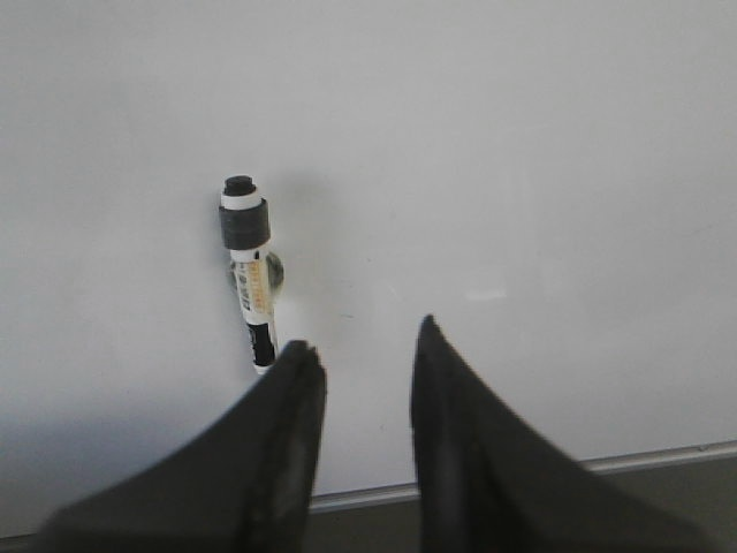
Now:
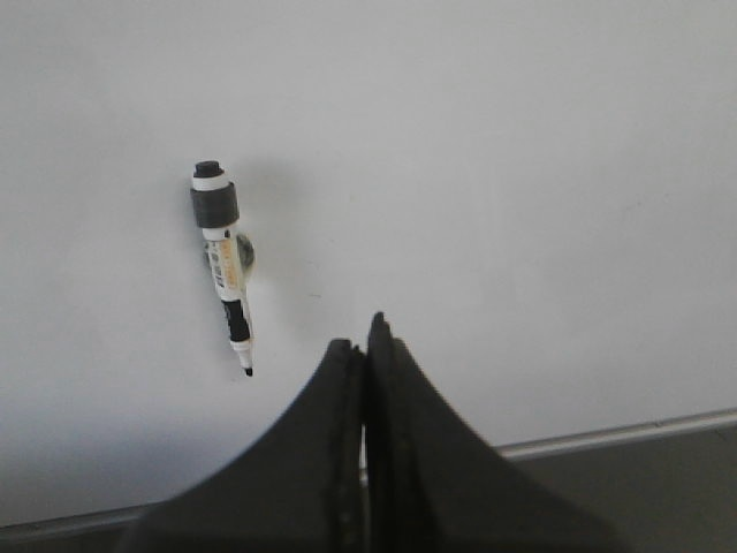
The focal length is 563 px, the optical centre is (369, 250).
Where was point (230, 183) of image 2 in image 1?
[263, 200]
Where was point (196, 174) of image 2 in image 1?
[226, 191]
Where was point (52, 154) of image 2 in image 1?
[67, 165]
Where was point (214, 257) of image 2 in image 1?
[242, 279]
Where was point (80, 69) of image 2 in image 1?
[98, 72]
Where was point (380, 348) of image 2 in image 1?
on the gripper
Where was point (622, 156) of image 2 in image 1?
[689, 174]
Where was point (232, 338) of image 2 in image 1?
[256, 362]
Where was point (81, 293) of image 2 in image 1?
[97, 310]
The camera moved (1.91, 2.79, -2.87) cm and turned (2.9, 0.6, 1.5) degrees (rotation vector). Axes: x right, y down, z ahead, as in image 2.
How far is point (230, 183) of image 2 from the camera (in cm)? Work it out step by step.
In image 1: (263, 200)
Lens distortion: small
Corrected for the turn = (263, 200) rotated by (-2.9, -0.6, -1.5) degrees = (256, 231)
Parallax in y = 231 − 183 = 48 px
Pixels from centre = 231 − 250 = -19 px
Depth = (focal length × move down − pixels from centre × move ahead) / parallax = (563 × 2.79 − (-19) × (-2.87)) / 48 = (1570.77 − 54.53) / 48 = 1516.24 / 48 = 31.6 cm
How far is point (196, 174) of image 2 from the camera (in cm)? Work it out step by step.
In image 1: (226, 191)
Lens distortion: small
Corrected for the turn = (226, 191) rotated by (-2.9, -0.6, -1.5) degrees = (219, 223)
Parallax in y = 223 − 174 = 49 px
Pixels from centre = 223 − 250 = -27 px
Depth = (focal length × move down − pixels from centre × move ahead) / parallax = (563 × 2.79 − (-27) × (-2.87)) / 49 = (1570.77 − 77.49) / 49 = 1493.28 / 49 = 30.5 cm
